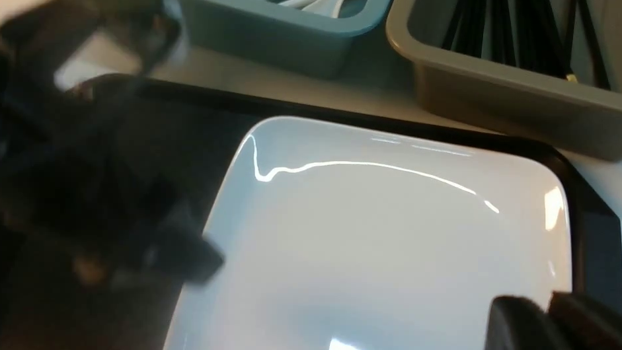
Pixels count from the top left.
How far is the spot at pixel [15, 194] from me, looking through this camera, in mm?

262

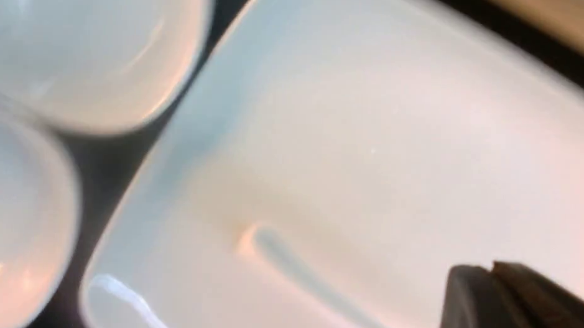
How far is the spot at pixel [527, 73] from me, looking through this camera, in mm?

274

